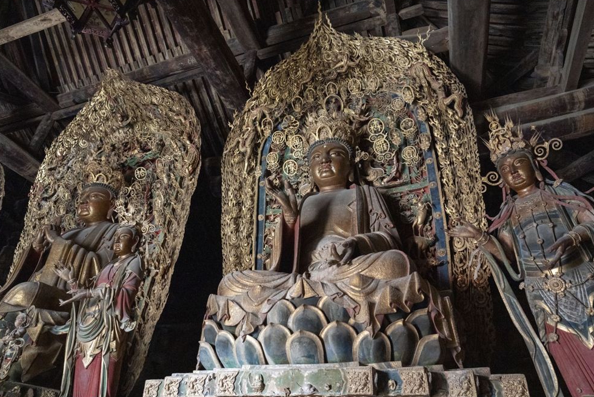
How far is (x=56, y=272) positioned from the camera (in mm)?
4283

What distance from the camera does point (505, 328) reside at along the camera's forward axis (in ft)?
14.8

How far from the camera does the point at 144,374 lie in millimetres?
5538

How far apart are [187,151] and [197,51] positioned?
1.02 m

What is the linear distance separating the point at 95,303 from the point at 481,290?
9.57 ft

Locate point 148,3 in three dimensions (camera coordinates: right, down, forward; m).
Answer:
(-1.57, -2.05, 5.31)

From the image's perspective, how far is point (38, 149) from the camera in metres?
5.72

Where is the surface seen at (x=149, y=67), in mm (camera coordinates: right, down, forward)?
(-1536, -1360, 5228)

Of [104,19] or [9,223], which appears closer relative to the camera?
[104,19]

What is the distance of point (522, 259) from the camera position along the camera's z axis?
3.20 metres

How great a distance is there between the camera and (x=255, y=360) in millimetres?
2854

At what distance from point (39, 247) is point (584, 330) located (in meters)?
4.33

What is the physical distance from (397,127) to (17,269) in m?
3.56

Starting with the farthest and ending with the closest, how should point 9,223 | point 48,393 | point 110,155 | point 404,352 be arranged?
point 9,223, point 110,155, point 48,393, point 404,352

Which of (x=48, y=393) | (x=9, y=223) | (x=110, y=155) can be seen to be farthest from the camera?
(x=9, y=223)

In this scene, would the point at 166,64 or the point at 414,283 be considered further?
the point at 166,64

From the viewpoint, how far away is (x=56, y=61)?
572 cm

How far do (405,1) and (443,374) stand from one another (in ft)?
10.8

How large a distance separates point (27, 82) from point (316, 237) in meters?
3.68

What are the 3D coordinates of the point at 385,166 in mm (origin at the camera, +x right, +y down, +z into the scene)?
(749, -276, 4277)

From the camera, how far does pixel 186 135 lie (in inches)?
190

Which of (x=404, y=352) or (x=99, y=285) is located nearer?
(x=404, y=352)

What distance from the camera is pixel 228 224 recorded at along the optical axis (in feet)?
13.7
